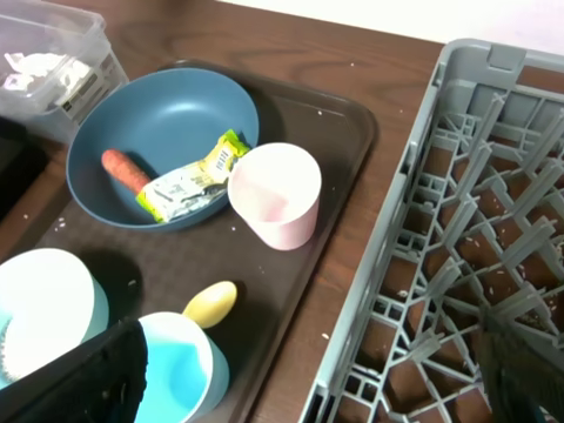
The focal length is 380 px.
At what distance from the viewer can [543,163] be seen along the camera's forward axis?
357mm

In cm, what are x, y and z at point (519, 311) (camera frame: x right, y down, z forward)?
(17.3, 7.3, 26.6)

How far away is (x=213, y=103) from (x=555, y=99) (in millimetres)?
352

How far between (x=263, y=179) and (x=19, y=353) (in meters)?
0.27

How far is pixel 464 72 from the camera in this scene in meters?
0.35

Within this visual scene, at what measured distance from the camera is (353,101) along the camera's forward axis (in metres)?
0.43

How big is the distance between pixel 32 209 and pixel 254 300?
0.923ft

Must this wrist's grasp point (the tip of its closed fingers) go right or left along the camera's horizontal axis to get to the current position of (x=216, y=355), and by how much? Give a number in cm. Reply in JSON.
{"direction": "left", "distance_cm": 5.2}

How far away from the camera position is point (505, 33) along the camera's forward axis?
0.42 meters

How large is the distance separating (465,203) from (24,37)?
1.948 ft

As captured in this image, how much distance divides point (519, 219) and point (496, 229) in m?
0.02

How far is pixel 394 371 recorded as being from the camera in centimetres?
30.6

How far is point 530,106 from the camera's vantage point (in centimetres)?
35.6

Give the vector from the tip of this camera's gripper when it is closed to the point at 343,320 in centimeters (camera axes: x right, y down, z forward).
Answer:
(3.4, 3.4, 14.4)

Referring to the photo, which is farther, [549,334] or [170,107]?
[170,107]

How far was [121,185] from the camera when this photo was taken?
0.43 m

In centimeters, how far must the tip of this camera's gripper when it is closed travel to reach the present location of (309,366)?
24.5

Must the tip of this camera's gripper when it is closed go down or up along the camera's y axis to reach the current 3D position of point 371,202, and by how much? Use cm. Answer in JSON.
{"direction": "up", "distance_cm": 4.3}

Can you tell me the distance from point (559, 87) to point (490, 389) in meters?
0.35

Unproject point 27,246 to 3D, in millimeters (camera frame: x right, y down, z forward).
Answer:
(-268, 37, 416)

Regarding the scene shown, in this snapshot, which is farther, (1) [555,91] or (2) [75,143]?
(2) [75,143]

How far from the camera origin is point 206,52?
1.716 feet

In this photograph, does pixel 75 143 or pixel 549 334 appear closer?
pixel 549 334

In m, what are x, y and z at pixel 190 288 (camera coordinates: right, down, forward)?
(-0.085, 0.073, 0.367)

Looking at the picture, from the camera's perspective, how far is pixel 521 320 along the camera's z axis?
11.82 inches

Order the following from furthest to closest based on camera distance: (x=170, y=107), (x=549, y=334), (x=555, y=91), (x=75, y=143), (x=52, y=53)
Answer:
(x=52, y=53) → (x=170, y=107) → (x=75, y=143) → (x=555, y=91) → (x=549, y=334)

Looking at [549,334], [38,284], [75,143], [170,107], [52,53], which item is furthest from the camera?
[52,53]
